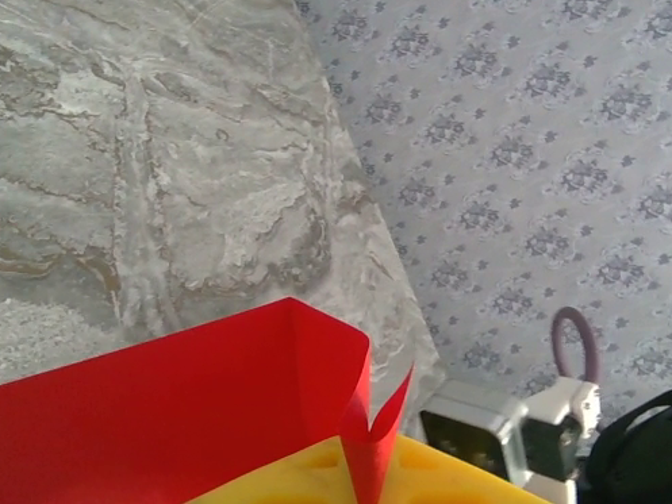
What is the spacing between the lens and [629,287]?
579mm

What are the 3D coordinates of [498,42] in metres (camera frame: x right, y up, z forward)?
(0.186, 0.240, 0.604)

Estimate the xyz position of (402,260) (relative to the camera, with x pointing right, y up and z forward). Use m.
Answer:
(0.090, -0.011, 0.715)

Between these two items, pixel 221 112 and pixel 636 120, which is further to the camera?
pixel 636 120

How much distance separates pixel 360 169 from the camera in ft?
2.134

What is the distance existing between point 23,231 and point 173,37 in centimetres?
23.1

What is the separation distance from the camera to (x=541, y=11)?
0.575 metres

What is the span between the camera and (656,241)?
55.8cm

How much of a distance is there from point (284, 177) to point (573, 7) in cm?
36.1

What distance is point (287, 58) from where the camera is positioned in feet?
1.944

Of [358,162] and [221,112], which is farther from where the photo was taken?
[358,162]

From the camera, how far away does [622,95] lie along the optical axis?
1.805 ft

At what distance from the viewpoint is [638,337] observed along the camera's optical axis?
1.915ft

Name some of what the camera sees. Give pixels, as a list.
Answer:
- thin bright red paper plane (125, 443)

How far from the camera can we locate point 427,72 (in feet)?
2.138

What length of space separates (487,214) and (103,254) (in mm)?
460

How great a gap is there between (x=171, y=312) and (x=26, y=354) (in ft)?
0.312

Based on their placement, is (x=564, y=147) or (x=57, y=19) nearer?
(x=57, y=19)
